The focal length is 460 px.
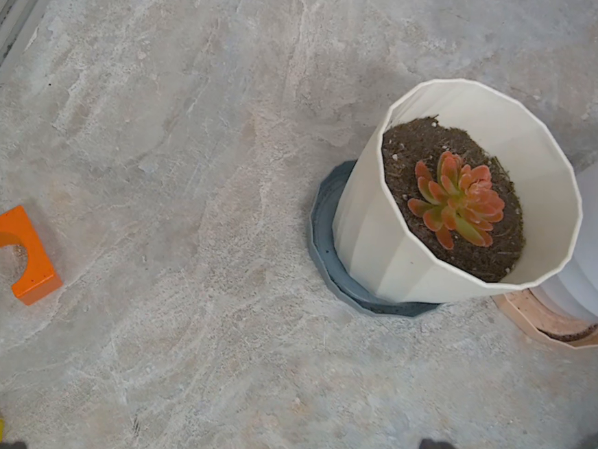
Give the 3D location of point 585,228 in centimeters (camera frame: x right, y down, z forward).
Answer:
(19.9, 0.1, 36.7)

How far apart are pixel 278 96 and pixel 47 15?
0.232 meters

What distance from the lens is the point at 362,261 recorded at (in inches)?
14.03

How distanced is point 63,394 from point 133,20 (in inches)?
12.49

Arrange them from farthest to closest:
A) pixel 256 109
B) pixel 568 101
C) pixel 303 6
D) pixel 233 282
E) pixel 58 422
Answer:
1. pixel 568 101
2. pixel 303 6
3. pixel 256 109
4. pixel 233 282
5. pixel 58 422

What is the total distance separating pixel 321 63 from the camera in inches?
18.21

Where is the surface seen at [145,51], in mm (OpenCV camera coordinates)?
(-149, -154, 410)

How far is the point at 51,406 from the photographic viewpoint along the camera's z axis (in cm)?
30.3

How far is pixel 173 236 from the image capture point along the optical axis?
0.366 meters

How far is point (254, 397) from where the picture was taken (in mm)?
348

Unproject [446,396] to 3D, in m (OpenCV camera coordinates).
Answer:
(0.110, 0.126, 0.394)

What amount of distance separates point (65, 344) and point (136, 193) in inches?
4.80

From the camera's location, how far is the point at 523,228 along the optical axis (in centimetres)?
35.2

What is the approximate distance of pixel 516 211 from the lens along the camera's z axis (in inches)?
13.99

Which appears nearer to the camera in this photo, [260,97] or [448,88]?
[448,88]

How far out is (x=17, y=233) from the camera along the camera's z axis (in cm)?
30.2

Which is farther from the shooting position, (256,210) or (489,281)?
(256,210)

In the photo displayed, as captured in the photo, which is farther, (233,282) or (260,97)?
(260,97)

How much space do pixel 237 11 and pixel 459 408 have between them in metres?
0.390

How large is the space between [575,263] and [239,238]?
9.87 inches

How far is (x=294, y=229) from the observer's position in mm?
400

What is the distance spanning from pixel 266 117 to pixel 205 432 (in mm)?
253

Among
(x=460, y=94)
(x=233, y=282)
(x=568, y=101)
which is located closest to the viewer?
(x=460, y=94)
